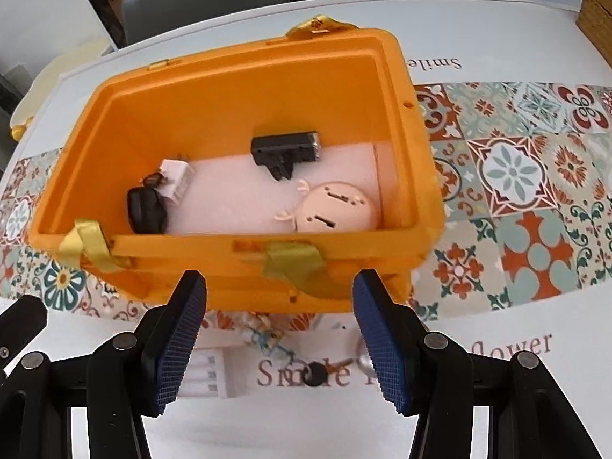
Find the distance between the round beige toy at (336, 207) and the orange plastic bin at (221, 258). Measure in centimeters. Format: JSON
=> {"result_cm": 13.5}
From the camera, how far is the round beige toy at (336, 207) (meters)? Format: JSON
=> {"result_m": 0.275}
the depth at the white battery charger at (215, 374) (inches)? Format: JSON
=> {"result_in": 10.2}
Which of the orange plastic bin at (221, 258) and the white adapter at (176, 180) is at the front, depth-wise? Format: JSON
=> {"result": "orange plastic bin"}
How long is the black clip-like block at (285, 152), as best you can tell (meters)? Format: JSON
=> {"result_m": 0.069}
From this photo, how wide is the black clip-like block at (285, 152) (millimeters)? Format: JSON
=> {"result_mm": 47}
